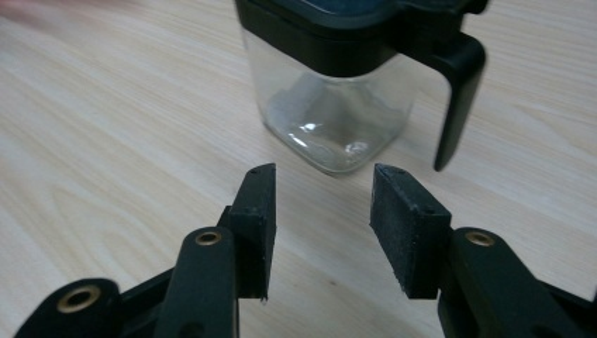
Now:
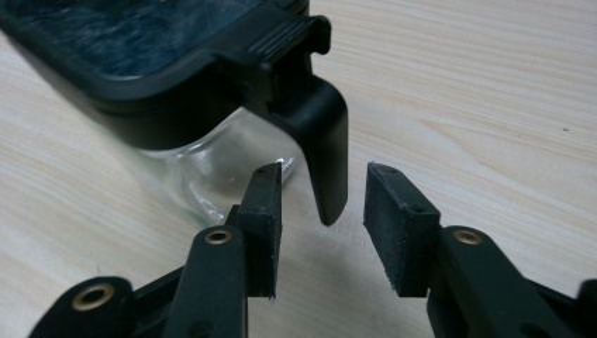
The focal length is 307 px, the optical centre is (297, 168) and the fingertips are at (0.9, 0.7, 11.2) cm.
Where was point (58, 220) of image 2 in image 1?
[201, 151]
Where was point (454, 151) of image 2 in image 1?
[545, 133]
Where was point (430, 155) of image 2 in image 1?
[522, 134]
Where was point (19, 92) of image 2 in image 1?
[162, 54]
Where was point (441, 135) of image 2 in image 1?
[533, 119]
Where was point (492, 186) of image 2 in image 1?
[585, 166]
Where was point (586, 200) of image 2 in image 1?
out of view
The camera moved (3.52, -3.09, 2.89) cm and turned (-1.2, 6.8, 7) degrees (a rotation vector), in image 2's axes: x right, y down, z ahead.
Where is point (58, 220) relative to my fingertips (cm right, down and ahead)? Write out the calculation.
Same point in image 1: (201, 151)
Lens distortion: small
Corrected for the turn = (201, 151) rotated by (1.2, -6.8, -7) degrees = (157, 158)
Shift in x = 157 - 58 = 99 px
Pixels from centre = 157 - 297 = -140 px
Depth = (focal length * move right - pixels from centre * move ahead) / shift = (307 * 3.52 - (-140) * 2.89) / 99 = (1080.64 - (-404.6)) / 99 = 1485.24 / 99 = 15.0 cm
Right of the camera: about -11.9 cm
Down from the camera: about 2.5 cm
From the fingertips = (right, down, depth) - fingertips = (-11.9, 2.5, 15.0) - (0.9, 0.7, 11.2) = (-12.8, 1.8, 3.8) cm
Between the fingers? no
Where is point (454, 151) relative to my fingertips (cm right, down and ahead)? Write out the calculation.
Same point in image 1: (545, 133)
Lens distortion: small
Corrected for the turn = (545, 133) rotated by (1.2, -6.8, -7) degrees = (485, 104)
Shift in y = 104 - 151 = -47 px
Pixels from centre = 104 - 168 = -64 px
Depth = (focal length * move down - pixels from centre * move ahead) / shift = (307 * (-3.09) - (-64) * 2.89) / (-47) = (-948.63 - (-184.96)) / (-47) = -763.67 / (-47) = 16.2 cm
Right of the camera = (x - centre x) * depth / focal length = (454 - 297) * 16.2 / 307 = 8.3 cm
Down from the camera = (y - centre y) * depth / focal length = (151 - 168) * 16.2 / 307 = -0.9 cm
From the fingertips = (right, down, depth) - fingertips = (8.3, -0.9, 16.2) - (0.9, 0.7, 11.2) = (7.4, -1.6, 5.0) cm
Between the fingers? no
